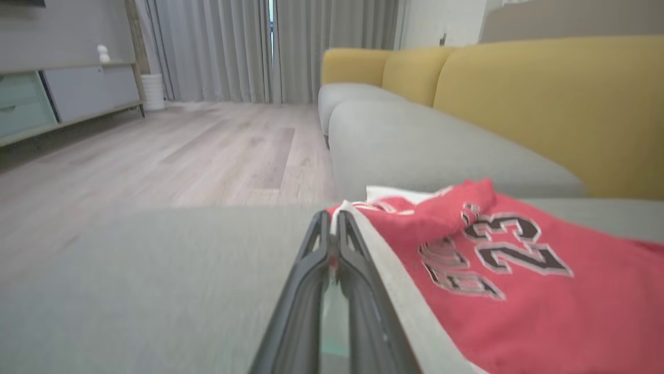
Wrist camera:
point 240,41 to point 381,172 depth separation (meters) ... 2.40
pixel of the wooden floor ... 171,156
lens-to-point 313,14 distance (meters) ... 2.92
